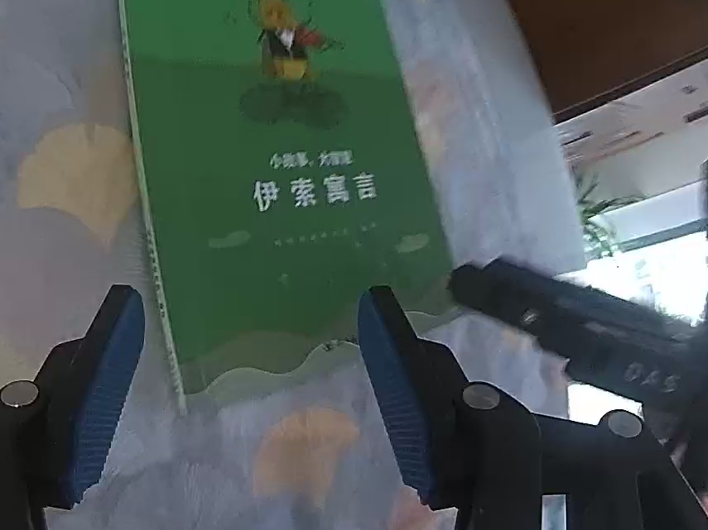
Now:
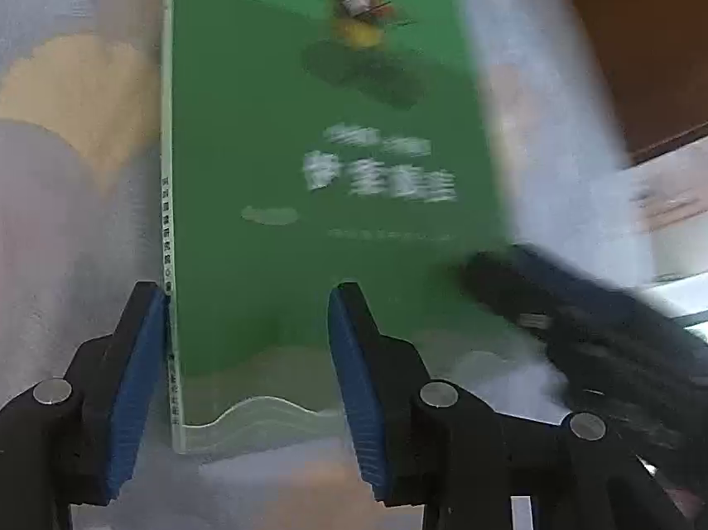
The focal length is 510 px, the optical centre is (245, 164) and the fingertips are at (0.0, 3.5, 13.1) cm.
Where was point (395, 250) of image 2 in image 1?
[329, 245]
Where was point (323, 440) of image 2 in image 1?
[291, 389]
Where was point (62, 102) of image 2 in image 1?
[67, 185]
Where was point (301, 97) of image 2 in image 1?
[242, 140]
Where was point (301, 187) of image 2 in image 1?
[250, 212]
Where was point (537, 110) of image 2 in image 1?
[454, 98]
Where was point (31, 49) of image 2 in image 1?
[34, 145]
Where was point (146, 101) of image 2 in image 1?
[128, 170]
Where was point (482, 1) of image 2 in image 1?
[401, 3]
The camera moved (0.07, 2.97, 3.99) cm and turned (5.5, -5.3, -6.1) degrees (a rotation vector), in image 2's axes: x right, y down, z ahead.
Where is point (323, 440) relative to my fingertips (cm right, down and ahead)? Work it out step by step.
Match in image 1: (291, 389)
Lens distortion: too large to triangulate
Depth by eye ≈ 11.2 cm
Right of the camera ≈ 1.9 cm
Down from the camera ≈ 6.9 cm
Offset = (right, down, depth) - fingertips = (1.9, 6.9, 11.2) - (0.0, 3.5, 13.1) = (1.9, 3.4, -1.9) cm
Between the fingers? no
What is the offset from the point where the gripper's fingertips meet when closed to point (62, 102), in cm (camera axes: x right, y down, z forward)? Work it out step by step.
Match in image 1: (67, 185)
Lens distortion: small
Corrected for the turn = (67, 185) rotated by (-5.5, 5.3, 6.1) degrees = (114, 217)
Disparity in y = 217 - 102 = 115 px
Pixels from centre = 217 - 164 = 53 px
Depth = (focal length × move down - pixels from centre × move ahead) / disparity = (510 × 2.97 - 53 × 3.99) / 115 = (1514.7 - 211.47) / 115 = 1303.23 / 115 = 11.3 cm
Right of the camera ≈ -4.3 cm
Down from the camera ≈ -1.5 cm
Offset = (right, down, depth) - fingertips = (-4.3, -1.5, 11.3) - (0.0, 3.5, 13.1) = (-4.3, -5.0, -1.8) cm
Between the fingers? no
